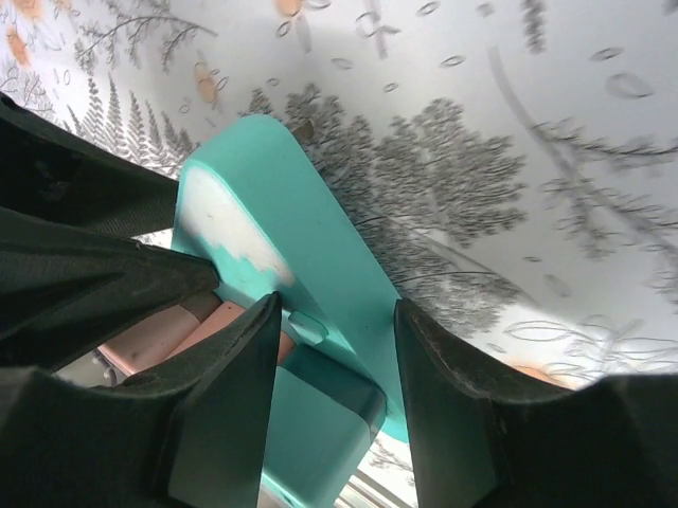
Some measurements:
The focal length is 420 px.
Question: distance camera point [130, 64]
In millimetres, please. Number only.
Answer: 205

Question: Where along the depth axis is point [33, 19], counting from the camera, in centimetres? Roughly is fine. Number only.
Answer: 24

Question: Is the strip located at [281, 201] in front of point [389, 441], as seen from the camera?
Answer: Yes.

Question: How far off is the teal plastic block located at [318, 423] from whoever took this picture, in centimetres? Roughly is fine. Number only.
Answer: 14

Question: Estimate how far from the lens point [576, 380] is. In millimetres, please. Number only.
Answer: 142

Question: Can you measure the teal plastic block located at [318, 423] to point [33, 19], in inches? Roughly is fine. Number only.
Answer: 11

